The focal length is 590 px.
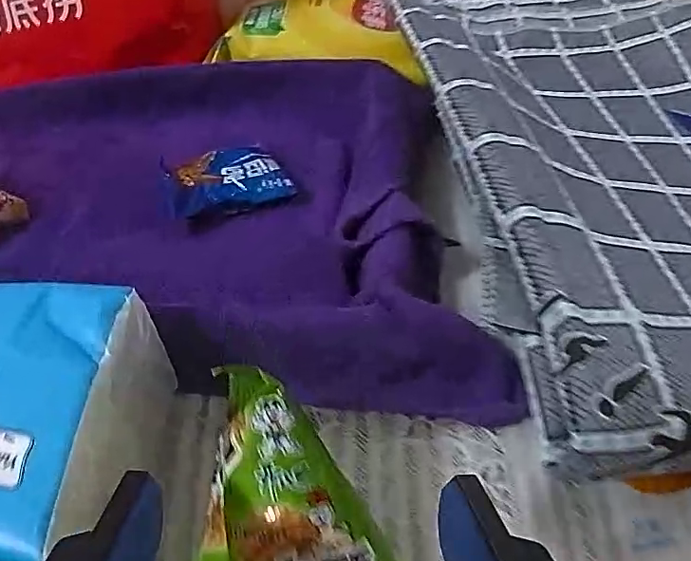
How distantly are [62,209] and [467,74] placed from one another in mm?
214

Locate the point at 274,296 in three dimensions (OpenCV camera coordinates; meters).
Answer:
(-0.028, 0.006, 0.228)

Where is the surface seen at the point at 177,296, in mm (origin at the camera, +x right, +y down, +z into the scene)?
(-67, 6, 230)

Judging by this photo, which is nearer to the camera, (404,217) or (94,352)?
(94,352)

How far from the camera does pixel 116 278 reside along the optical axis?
0.24 m

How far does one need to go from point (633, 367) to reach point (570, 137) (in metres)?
0.15

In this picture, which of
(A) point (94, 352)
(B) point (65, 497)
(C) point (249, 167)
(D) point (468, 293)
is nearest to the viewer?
(B) point (65, 497)

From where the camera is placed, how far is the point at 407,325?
0.594 feet

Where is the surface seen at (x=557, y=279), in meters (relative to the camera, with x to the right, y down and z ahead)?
(0.069, -0.001, 0.181)

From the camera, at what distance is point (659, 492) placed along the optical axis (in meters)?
0.17

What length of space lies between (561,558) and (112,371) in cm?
14.2

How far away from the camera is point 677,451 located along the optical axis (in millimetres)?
153

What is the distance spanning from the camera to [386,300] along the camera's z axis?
18.2 centimetres

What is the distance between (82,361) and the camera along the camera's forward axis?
13.9 centimetres

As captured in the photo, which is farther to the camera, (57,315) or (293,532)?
(57,315)

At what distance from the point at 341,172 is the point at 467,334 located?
0.407 feet

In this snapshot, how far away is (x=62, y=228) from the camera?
269 mm

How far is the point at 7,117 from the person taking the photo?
0.34 meters

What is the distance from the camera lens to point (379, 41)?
351 mm

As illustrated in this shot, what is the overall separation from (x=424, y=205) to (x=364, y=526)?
6.89 inches

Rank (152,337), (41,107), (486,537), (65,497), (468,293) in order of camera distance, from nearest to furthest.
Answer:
(486,537) → (65,497) → (152,337) → (468,293) → (41,107)

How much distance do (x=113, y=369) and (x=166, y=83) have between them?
0.794ft

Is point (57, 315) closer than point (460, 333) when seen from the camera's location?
Yes
